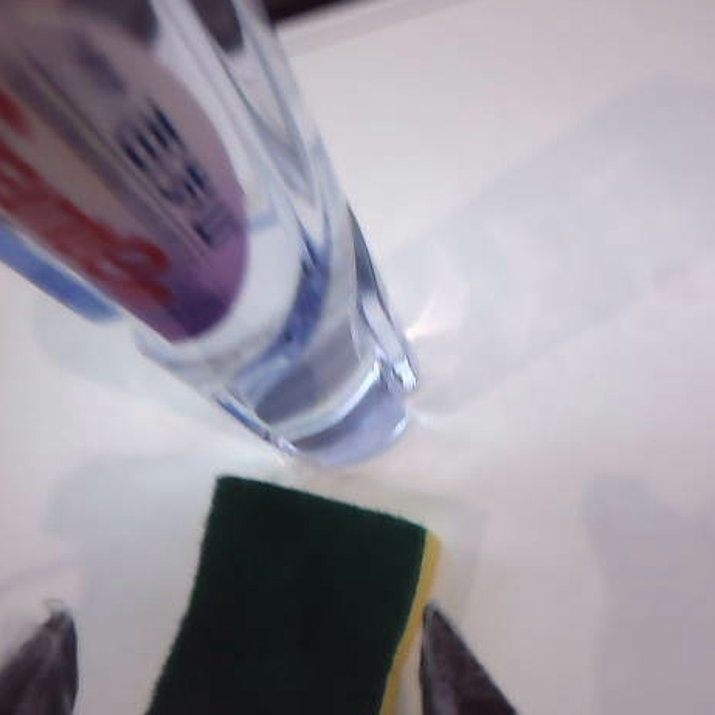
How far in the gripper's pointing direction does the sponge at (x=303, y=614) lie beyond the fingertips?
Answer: Looks like 0.072m.
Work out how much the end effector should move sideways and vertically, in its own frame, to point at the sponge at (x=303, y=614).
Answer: It's 0.003m right and 0.094m down in the gripper's frame.
